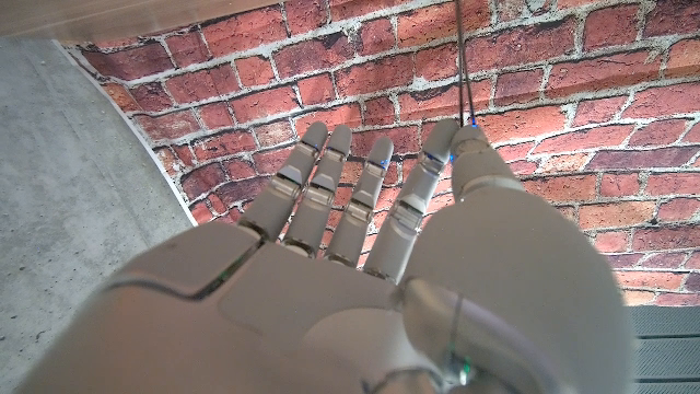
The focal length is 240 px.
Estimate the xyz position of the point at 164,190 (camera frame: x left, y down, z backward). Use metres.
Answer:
(0.516, -0.037, -0.662)

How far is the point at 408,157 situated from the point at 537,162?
1.041 feet

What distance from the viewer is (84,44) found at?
51.8 cm

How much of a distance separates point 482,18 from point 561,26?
0.141 m

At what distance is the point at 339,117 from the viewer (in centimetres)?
63.2

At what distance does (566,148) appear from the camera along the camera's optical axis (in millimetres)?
554

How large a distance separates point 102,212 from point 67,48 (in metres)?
0.305

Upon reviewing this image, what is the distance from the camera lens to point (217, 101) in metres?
0.626

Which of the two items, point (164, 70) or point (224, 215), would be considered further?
point (224, 215)

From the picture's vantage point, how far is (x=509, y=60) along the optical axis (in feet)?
1.577

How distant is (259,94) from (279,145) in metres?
0.123

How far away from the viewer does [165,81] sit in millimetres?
604

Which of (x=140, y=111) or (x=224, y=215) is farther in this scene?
(x=224, y=215)

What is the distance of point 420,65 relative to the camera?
1.704ft

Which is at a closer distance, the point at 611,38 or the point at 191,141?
the point at 611,38

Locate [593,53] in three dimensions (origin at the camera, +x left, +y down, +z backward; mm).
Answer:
(-446, -263, -453)

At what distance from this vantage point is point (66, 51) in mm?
480

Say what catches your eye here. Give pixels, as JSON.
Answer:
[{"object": "thin tweezer", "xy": [463, 66]}]
